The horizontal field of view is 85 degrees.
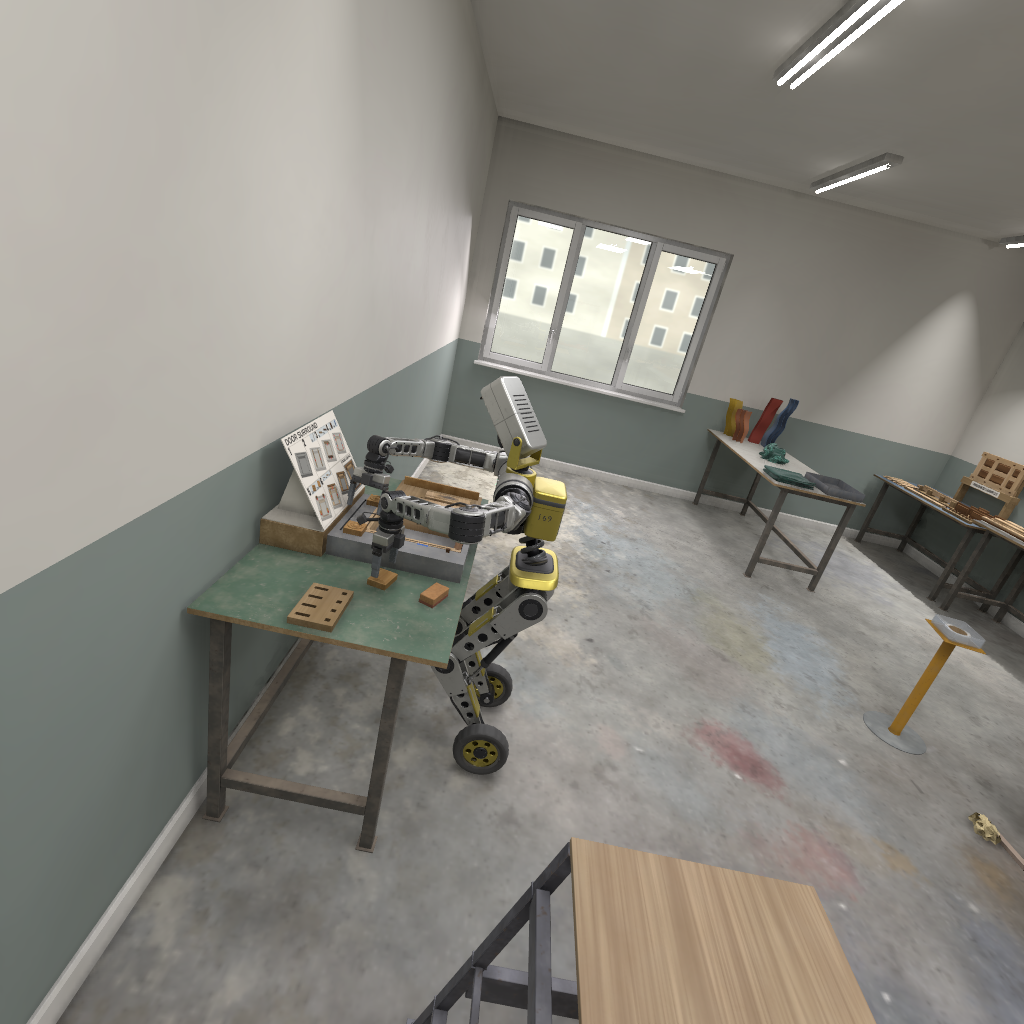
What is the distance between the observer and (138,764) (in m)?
1.35

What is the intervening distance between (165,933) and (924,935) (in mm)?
2373

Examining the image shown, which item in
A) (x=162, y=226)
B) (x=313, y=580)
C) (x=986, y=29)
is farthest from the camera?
(x=986, y=29)

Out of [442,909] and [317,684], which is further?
[317,684]

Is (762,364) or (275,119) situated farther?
(762,364)

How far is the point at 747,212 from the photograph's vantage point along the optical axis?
4989mm

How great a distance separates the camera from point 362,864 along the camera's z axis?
1687 millimetres

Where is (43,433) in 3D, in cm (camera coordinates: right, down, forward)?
(-72.5, -12.2, 85.5)

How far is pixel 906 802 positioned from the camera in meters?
2.46

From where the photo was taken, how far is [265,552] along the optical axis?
1677mm

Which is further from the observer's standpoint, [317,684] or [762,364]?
[762,364]

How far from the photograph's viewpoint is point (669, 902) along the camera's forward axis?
1013 mm

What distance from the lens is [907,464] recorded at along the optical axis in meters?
5.76

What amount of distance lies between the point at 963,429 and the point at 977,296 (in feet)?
4.20

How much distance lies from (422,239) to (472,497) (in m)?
1.61

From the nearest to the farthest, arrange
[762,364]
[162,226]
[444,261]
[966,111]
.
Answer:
[162,226] → [966,111] → [444,261] → [762,364]

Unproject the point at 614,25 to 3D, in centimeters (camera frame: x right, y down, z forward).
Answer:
(52.1, -247.3, 280.8)

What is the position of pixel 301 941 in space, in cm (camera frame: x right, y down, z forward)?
(-55.9, 114.1, 146.8)

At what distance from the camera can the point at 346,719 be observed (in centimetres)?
218.8

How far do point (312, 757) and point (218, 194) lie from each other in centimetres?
176.5

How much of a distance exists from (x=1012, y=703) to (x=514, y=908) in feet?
12.94

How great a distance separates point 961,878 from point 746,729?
2.916ft

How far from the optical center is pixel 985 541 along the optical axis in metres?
4.46
